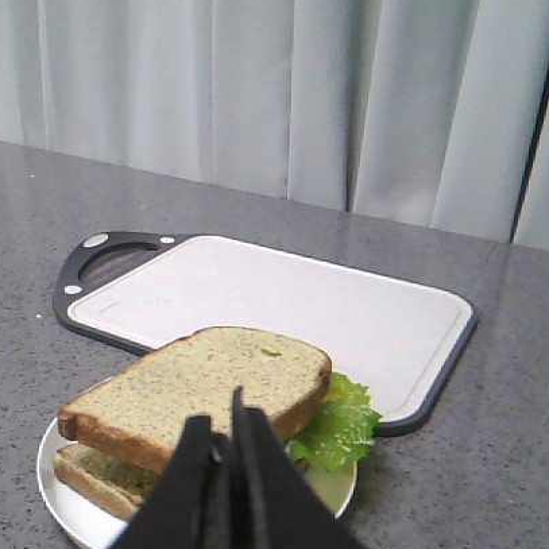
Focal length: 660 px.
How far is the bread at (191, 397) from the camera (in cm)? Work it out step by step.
Physical span ≈ 15.9 cm
Opposite edges: (60, 430), (331, 363)
Span in the image = sqrt((331 - 60)^2 + (430 - 363)^2) = 279 px
Distance = focal length * physical span / span in the image = 660 * 15.9 / 279 = 37.6 cm
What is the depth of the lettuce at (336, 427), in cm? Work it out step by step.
Physical span ≈ 3.6 cm
Opposite edges: (315, 414), (370, 449)
Span in the image = sqrt((370 - 315)^2 + (449 - 414)^2) = 65 px
Distance = focal length * physical span / span in the image = 660 * 3.6 / 65 = 36.6 cm
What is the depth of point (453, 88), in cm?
74.8
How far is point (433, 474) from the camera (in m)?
0.406
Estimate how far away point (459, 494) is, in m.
0.390
